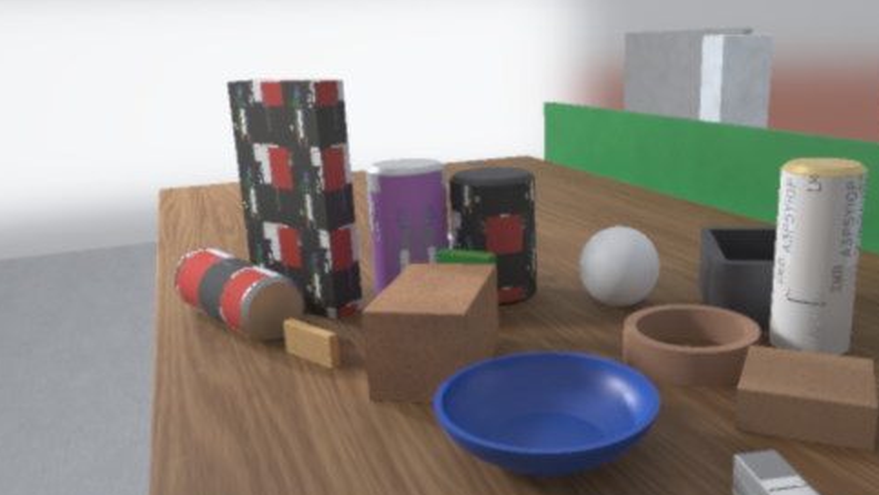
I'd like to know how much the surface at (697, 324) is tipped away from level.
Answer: 90°
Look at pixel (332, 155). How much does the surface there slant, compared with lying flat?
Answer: 90°
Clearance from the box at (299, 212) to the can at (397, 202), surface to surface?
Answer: 1.3 cm
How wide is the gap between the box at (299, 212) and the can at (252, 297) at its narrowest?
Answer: 0.7 cm
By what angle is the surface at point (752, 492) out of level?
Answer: 89°
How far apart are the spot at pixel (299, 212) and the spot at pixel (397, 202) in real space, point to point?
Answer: 8.1 cm
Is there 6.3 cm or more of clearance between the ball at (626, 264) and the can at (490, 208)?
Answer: No
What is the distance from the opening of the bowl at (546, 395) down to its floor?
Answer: 2.7 cm
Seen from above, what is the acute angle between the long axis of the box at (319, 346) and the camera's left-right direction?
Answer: 45°
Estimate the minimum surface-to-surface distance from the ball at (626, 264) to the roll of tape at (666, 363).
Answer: 4.5 cm
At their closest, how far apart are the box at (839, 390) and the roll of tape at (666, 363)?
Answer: 0.6 cm
